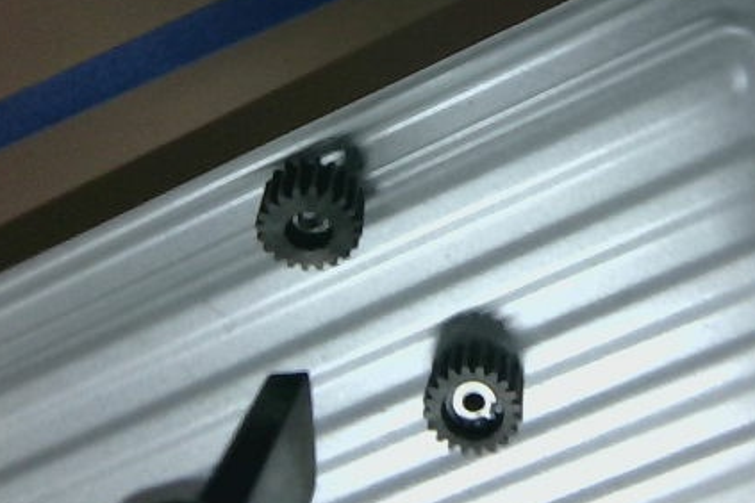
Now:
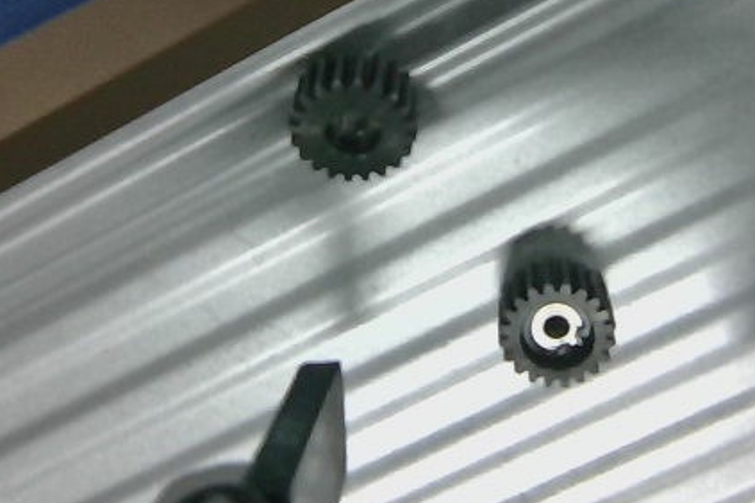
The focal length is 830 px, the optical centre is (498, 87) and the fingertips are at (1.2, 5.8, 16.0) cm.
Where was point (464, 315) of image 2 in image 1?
[399, 385]
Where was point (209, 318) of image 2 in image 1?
[185, 375]
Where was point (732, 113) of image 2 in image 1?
[630, 225]
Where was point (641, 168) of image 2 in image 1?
[553, 267]
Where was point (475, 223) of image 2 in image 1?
[411, 307]
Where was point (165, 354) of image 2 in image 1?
[146, 402]
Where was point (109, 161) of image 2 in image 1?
[109, 240]
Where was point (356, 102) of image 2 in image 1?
[311, 205]
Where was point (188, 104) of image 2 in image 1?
[175, 197]
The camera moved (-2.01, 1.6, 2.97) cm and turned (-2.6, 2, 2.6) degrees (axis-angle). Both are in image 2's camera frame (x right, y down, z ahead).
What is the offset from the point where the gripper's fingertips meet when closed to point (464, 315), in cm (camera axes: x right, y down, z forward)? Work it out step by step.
In image 1: (399, 385)
Lens distortion: small
With the camera's turn undone = (399, 385) rotated by (2.6, -2, -2.6) degrees = (384, 349)
Disparity in x = 384 - 464 = -80 px
Pixels from centre = 384 - 498 = -114 px
Depth = (focal length * move right - pixels from centre * move ahead) / disparity = (830 * (-2.01) - (-114) * 2.97) / (-80) = (-1668.3 - (-338.58)) / (-80) = -1329.72 / (-80) = 16.6 cm
Right of the camera = (x - centre x) * depth / focal length = (464 - 498) * 16.6 / 830 = -0.7 cm
Down from the camera = (y - centre y) * depth / focal length = (315 - 87) * 16.6 / 830 = 4.6 cm
Offset = (right, down, depth) - fingertips = (-0.7, 4.6, 16.6) - (1.2, 5.8, 16.0) = (-1.9, -1.2, 0.6) cm
Is that point where the fingertips would close? maybe
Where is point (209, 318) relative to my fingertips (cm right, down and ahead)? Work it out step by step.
In image 1: (185, 375)
Lens distortion: small
With the camera's turn undone = (185, 375) rotated by (2.6, -2, -2.6) degrees = (169, 351)
Disparity in x = 169 - 209 = -40 px
Pixels from centre = 169 - 498 = -329 px
Depth = (focal length * move right - pixels from centre * move ahead) / disparity = (830 * (-2.01) - (-329) * 2.97) / (-40) = (-1668.3 - (-977.13)) / (-40) = -691.17 / (-40) = 17.3 cm
Right of the camera = (x - centre x) * depth / focal length = (209 - 498) * 17.3 / 830 = -6.0 cm
Down from the camera = (y - centre y) * depth / focal length = (318 - 87) * 17.3 / 830 = 4.8 cm
Offset = (right, down, depth) - fingertips = (-6.0, 4.8, 17.3) - (1.2, 5.8, 16.0) = (-7.2, -1.0, 1.3) cm
Is that point where the fingertips would close? no
